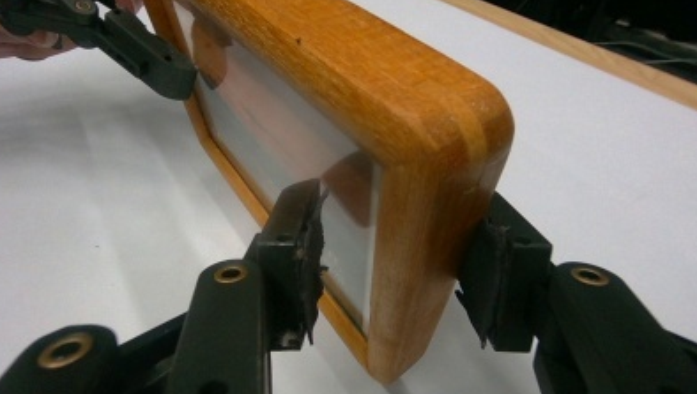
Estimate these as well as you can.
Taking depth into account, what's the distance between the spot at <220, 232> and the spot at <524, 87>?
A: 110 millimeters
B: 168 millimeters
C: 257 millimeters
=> C: 257 millimeters
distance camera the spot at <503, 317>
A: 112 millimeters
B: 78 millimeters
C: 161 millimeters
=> B: 78 millimeters
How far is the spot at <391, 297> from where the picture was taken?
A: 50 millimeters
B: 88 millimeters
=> B: 88 millimeters
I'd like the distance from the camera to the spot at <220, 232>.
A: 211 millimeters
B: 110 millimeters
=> A: 211 millimeters
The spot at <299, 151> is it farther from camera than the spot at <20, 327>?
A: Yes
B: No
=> B: No
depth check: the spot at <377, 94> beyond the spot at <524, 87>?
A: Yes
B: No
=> B: No
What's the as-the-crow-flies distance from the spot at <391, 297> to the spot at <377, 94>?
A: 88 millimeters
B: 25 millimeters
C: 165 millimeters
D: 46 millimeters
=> D: 46 millimeters
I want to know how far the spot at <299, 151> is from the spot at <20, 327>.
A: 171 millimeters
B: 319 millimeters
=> A: 171 millimeters
